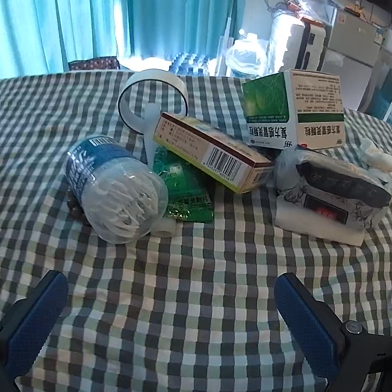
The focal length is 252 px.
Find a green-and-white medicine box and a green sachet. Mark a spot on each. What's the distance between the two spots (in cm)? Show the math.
Green-and-white medicine box: pixel (295, 108), depth ≈ 20.4 cm
Green sachet: pixel (186, 188), depth ≈ 23.7 cm
Offset across the image ≈ 12.6 cm
Depth offset = 23.7 − 20.4 = 3.3 cm
Distance = √(offset across the image² + depth offset²) = √(12.6² + 3.3²) = 13.0 cm
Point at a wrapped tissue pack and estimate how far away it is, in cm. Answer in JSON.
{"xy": [331, 193], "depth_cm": 20.3}
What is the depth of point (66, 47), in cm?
113.9
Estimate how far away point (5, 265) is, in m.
0.212
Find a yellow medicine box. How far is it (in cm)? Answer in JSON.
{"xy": [213, 150], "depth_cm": 21.6}
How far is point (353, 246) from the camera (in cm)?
22.2
